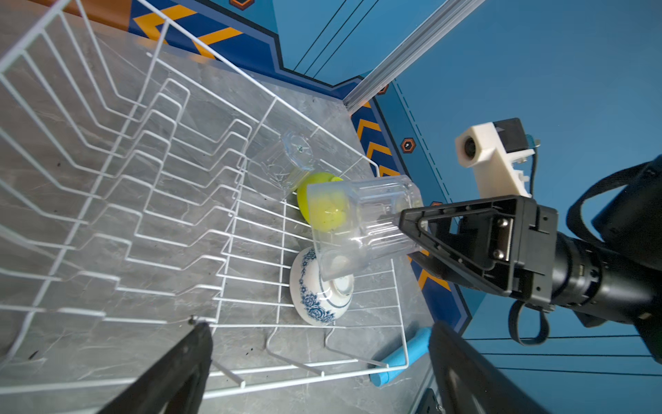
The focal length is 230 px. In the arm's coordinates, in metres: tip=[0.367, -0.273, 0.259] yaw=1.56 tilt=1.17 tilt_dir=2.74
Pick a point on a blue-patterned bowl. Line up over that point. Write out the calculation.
Blue-patterned bowl: pixel (320, 299)
Going straight down, the gripper lands at: (168, 350)
Error right in the picture ≈ 0.158 m
Error up in the picture ≈ 0.057 m
Picture right, in the arm's axes = (cos(yaw), sin(yaw)) = (cos(1.56), sin(1.56)) = (0.011, 1.000)
Picture up, in the arm's axes = (-sin(yaw), cos(yaw)) = (-1.000, 0.011)
Move = error right × picture right + error up × picture up = 0.158 × (0.011, 1.000) + 0.057 × (-1.000, 0.011) = (-0.055, 0.159) m
Target = tip + move = (0.367, -0.273) + (-0.055, 0.159) = (0.312, -0.114) m
Length of the move = √((-0.055)² + 0.159²) = 0.168 m
Already lined up (within 0.02 m)? 0.168 ≥ 0.02, so no
